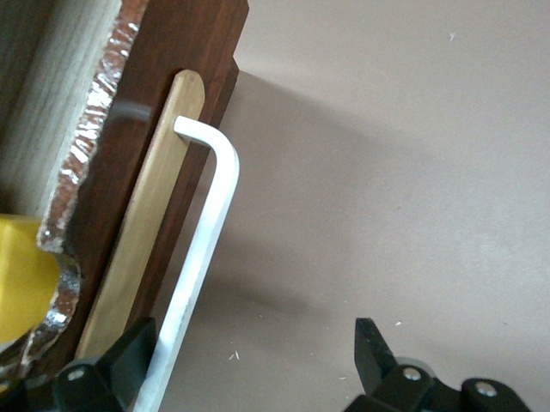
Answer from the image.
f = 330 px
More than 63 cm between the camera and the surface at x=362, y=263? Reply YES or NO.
NO
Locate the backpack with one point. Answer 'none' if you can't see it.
none
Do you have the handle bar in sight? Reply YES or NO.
YES
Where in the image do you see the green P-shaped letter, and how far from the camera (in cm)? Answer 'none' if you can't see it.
none
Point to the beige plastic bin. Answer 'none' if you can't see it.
none
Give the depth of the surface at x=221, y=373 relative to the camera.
In this image, the depth of the surface at x=221, y=373 is roughly 27.8 cm.
